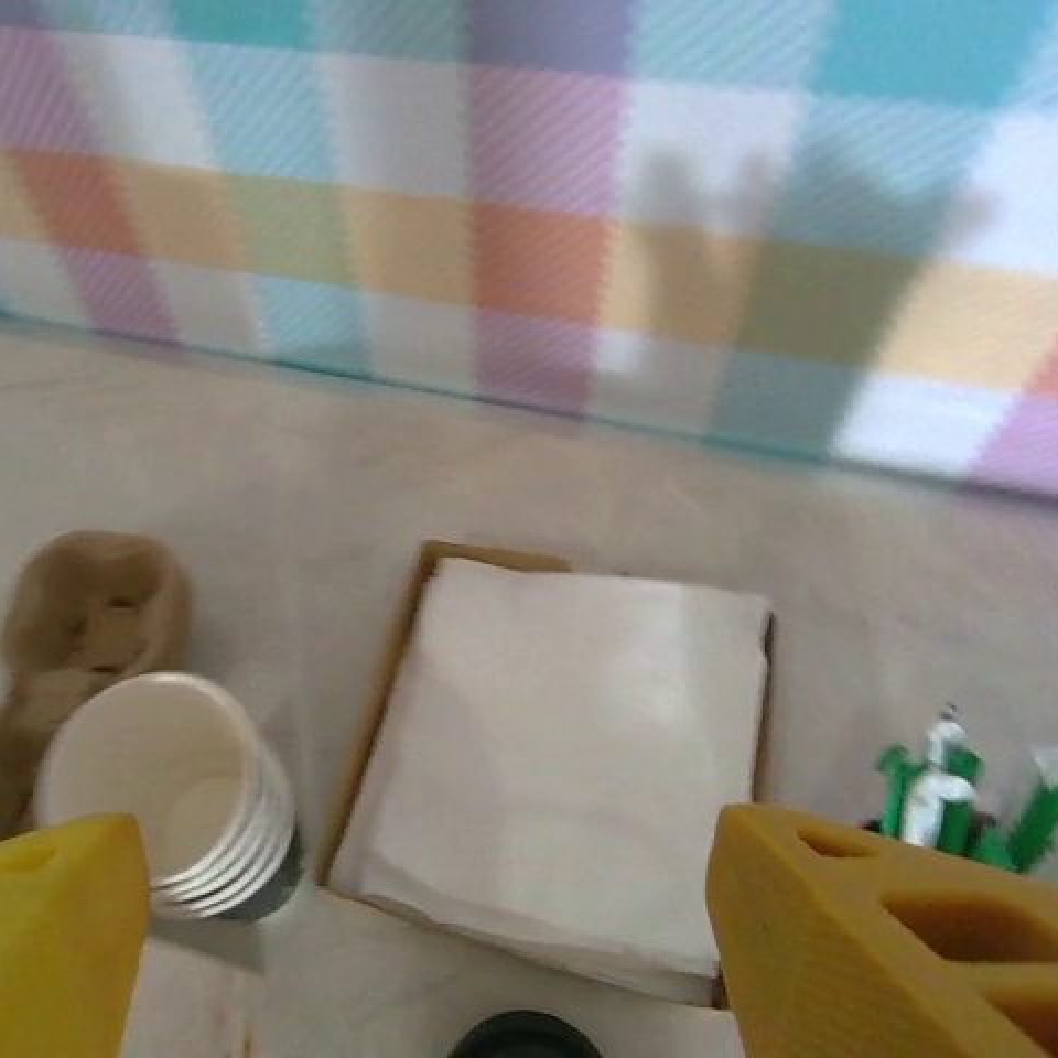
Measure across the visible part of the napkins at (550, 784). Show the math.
Actual span ≈ 21.0 cm
Edge pixels: (517, 953), (593, 577)
Apparent span = sqrt((593 - 517)^2 + (953 - 577)^2) = 384 px
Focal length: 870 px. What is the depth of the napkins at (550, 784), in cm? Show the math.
Depth = focal length * actual span / apparent span = 870 * 21.0 / 384 = 47.6 cm
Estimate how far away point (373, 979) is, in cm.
46.3
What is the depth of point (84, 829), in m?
0.084
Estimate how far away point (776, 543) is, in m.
0.580
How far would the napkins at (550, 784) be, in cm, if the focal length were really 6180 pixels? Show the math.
Depth = focal length * actual span / apparent span = 6180 * 21.0 / 384 = 338.0 cm
